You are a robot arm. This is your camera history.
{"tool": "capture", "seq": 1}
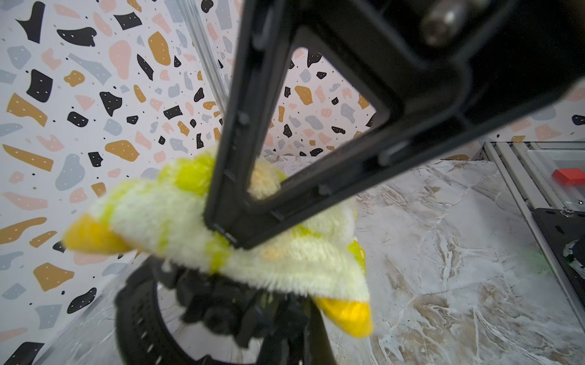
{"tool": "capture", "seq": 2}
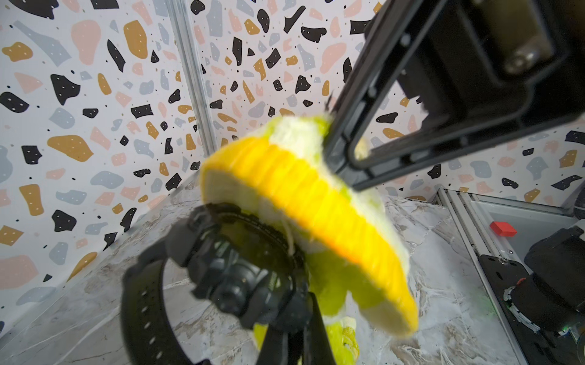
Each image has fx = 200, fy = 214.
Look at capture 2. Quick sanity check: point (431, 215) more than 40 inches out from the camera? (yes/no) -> no
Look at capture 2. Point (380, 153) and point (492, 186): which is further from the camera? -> I'd go with point (492, 186).
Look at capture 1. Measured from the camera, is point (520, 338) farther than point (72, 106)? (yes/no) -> no
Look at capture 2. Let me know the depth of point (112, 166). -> Close to 17.3 inches.
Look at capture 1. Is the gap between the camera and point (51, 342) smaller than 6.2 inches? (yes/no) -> no
